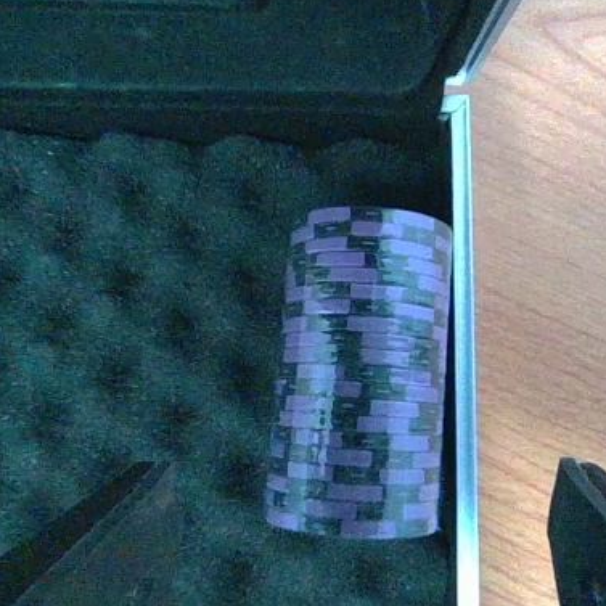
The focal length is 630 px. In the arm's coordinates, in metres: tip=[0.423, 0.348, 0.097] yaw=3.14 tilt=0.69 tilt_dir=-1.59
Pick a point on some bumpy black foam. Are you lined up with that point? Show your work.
Bumpy black foam: at (61, 306)
Spot straight below the gripper: (363, 480)
Gap right in the picture ≈ -0.080 m
Gap up in the picture ≈ 0.041 m
Picture right, in the arm's axes = (cos(yaw), sin(yaw)) = (cos(3.14), sin(3.14)) = (-1.000, 0.002)
Picture up, in the arm's axes = (-sin(yaw), cos(yaw)) = (-0.002, -1.000)
Move = gap right * picture right + gap up * picture up = -0.080 * (-1.000, 0.002) + 0.041 * (-0.002, -1.000) = (0.080, -0.041) m
Goal = tip + move = (0.423, 0.348) + (0.080, -0.041) = (0.503, 0.307) m
Distance to move = sqrt(0.080^2 + (-0.041)^2) = 0.090 m
Lined up (within 0.02 m)? 0.090 >= 0.02, so no
